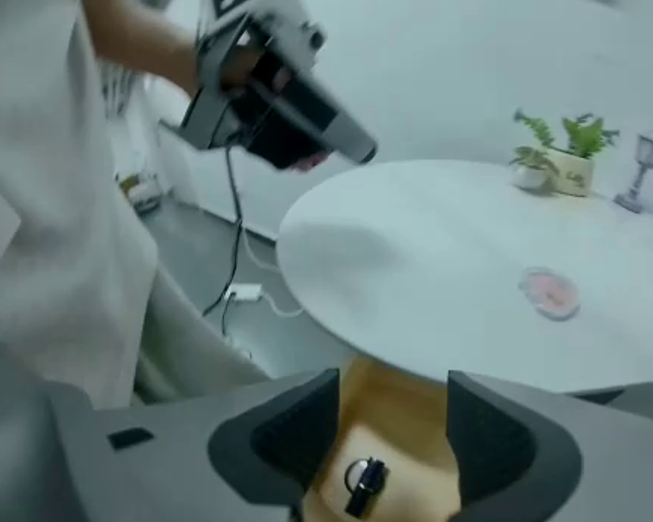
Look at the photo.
Relative to the camera, the surface at (236, 437) sits at a depth of 4.8 centimetres.
The camera's distance to the surface at (516, 152) comes out to 29.8 centimetres.
Along the camera's viewing axis, the surface at (289, 233) is 28.8 centimetres out.
The image puts the surface at (510, 137) at a depth of 41.9 centimetres.
